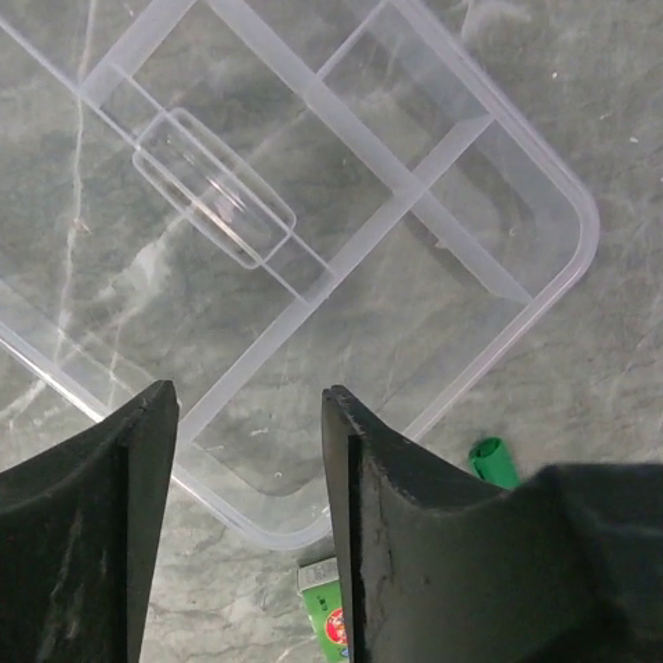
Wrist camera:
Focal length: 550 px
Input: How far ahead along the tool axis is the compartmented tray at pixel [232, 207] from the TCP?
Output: 2.6 inches.
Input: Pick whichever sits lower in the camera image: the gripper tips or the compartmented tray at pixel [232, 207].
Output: The gripper tips.
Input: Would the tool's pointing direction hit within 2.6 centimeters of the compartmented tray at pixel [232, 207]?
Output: Yes.
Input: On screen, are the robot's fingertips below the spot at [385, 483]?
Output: No.
